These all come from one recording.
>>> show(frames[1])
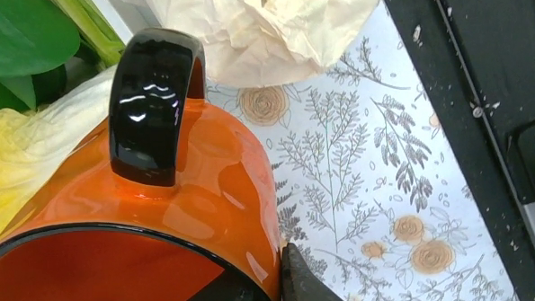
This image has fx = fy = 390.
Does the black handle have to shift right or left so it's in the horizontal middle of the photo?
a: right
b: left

a

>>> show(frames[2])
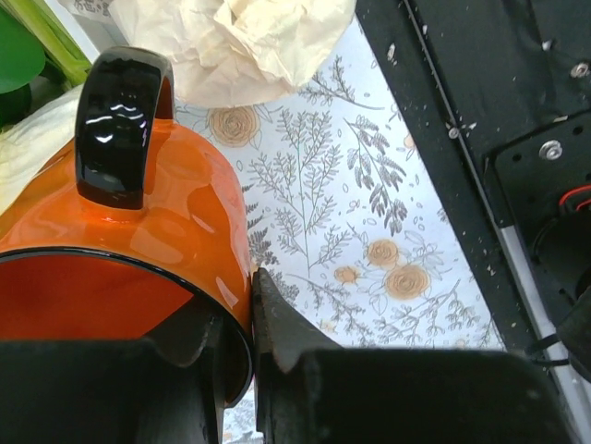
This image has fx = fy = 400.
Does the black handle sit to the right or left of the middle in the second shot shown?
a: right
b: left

b

